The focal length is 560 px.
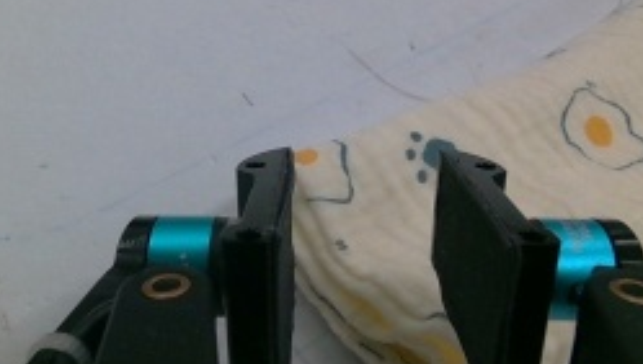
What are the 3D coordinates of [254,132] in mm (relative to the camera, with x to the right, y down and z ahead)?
(-20, -14, 163)

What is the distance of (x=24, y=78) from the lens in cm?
15.6

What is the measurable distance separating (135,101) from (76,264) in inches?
2.02

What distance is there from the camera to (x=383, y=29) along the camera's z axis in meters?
0.199

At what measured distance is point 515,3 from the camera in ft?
0.739

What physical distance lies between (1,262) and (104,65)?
65 mm

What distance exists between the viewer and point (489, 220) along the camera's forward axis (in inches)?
3.01

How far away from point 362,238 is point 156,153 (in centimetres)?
6.7

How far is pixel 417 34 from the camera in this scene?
202 mm

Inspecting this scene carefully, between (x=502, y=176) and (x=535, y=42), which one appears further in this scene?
(x=535, y=42)

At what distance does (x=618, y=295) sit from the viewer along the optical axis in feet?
0.220

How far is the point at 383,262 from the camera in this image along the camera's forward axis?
0.369ft

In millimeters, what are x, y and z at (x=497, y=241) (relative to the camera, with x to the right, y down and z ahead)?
(23, 8, 73)

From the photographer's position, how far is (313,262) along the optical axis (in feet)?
0.386

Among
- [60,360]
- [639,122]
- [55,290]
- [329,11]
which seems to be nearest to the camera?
[60,360]

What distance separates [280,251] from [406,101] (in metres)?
0.119

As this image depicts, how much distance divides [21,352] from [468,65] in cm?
16.1

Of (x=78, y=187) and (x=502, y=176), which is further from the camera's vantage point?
(x=78, y=187)

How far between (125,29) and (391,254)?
0.376ft

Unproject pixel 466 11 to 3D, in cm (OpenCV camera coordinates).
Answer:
(5.6, -6.6, 21.6)

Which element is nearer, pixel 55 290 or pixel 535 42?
pixel 55 290

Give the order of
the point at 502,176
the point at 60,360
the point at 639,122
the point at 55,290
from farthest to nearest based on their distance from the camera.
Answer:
the point at 639,122 → the point at 55,290 → the point at 502,176 → the point at 60,360

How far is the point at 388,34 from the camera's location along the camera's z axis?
19.9 centimetres
